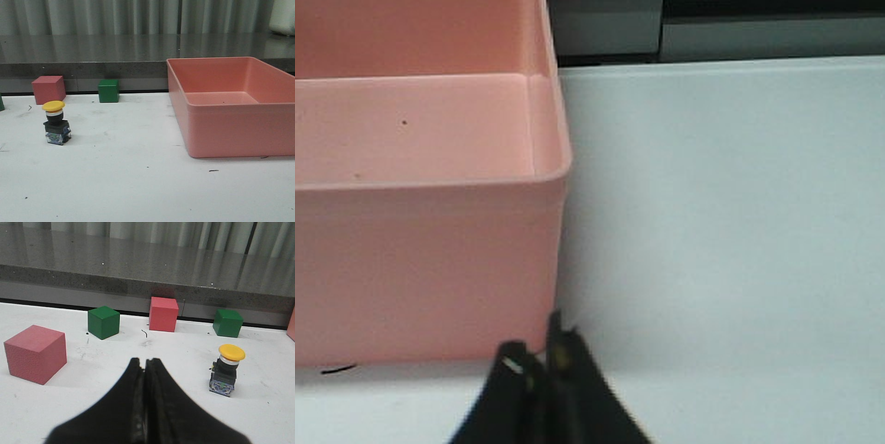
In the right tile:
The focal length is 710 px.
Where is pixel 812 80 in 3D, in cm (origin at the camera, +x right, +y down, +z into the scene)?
(17.1, -11.0, 56.5)

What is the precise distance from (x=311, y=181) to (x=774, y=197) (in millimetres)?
281

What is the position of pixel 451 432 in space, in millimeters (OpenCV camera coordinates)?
(-56, 84, 287)

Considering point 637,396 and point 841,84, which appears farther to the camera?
point 841,84

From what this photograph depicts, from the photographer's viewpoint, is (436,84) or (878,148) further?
(436,84)

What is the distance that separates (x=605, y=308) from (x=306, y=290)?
0.463 feet

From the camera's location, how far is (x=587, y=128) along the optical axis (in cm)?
49.6

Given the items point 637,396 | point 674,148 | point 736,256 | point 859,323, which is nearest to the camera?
point 637,396

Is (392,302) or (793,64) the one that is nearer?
(392,302)

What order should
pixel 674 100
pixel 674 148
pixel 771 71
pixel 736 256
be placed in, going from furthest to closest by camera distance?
pixel 771 71
pixel 674 100
pixel 674 148
pixel 736 256

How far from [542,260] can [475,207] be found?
0.04 metres

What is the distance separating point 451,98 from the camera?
0.52m

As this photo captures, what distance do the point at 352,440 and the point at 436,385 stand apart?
41 mm

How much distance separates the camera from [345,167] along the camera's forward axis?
442 mm

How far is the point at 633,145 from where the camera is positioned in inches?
18.86

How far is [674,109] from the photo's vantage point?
1.714ft

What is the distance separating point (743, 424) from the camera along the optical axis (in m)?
0.30

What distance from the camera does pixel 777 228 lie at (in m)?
0.41

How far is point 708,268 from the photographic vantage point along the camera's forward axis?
378 millimetres

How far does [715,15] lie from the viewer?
58.6 centimetres

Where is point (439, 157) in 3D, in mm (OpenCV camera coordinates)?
(-98, -42, 455)

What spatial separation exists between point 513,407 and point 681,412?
0.22 meters

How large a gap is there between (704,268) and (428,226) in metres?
0.17
